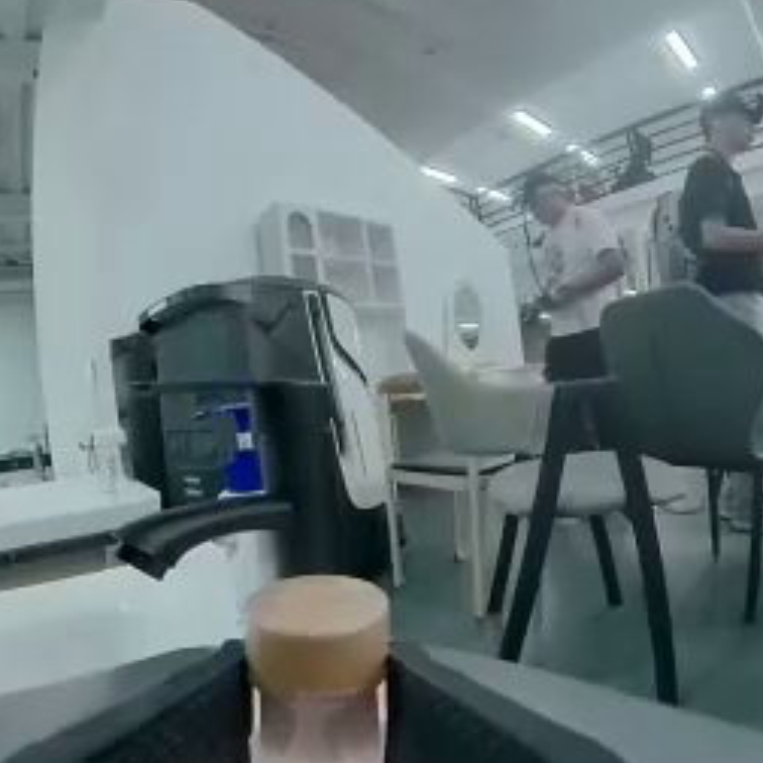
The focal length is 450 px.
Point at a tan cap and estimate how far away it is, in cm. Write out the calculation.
Location: (319, 631)
Opposite edges: (246, 635), (389, 635)
Size in pixels = 389 - 246 = 143 px
Physical size ≈ 3.2 cm
Depth = focal length × physical size / size in pixels = 450 × 3.2 / 143 = 10.1 cm
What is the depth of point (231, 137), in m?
2.670
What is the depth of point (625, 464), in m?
0.658
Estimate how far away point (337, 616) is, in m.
0.100
